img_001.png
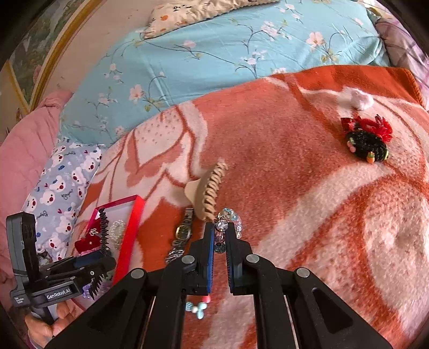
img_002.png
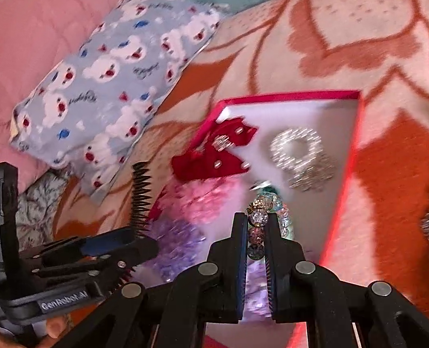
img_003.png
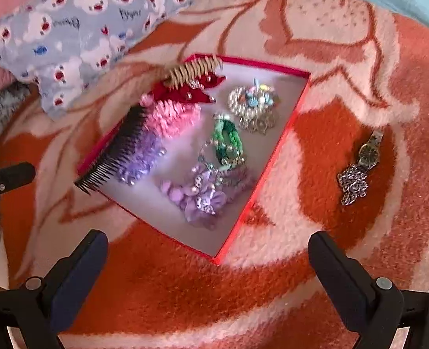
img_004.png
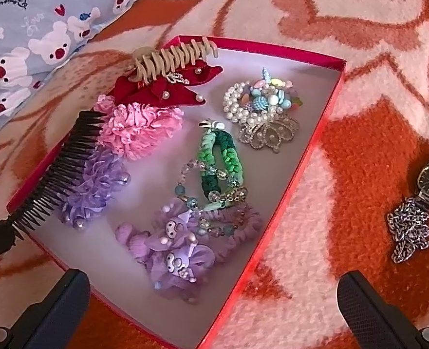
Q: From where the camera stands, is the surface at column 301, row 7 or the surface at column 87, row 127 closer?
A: surface at column 87, row 127
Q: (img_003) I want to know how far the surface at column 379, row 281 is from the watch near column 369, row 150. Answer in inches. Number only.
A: 10.0
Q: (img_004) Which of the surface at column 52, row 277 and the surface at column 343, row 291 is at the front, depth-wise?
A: surface at column 343, row 291
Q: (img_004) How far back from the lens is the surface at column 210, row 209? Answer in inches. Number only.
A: 8.0
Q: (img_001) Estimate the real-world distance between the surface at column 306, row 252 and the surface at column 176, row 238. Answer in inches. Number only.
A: 8.3
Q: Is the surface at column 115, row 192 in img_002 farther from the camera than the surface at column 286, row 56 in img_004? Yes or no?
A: Yes
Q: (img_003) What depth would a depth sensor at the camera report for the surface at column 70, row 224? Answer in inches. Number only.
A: 9.7
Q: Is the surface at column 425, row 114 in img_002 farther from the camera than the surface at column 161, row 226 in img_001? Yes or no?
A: No
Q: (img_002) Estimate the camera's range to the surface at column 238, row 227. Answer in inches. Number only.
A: 4.2
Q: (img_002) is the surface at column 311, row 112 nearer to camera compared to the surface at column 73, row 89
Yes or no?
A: Yes
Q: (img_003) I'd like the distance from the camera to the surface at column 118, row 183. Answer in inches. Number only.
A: 11.2
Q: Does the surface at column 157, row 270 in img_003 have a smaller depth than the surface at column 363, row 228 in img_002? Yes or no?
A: No
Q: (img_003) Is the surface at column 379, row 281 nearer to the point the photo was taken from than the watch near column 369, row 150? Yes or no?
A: Yes
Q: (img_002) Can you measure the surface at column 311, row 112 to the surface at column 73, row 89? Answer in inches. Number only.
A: 17.2
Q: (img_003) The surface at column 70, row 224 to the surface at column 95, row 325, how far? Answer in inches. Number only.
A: 4.7
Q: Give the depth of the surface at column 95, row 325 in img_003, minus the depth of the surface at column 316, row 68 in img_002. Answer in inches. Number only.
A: -5.2
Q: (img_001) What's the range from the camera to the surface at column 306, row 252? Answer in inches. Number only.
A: 5.9
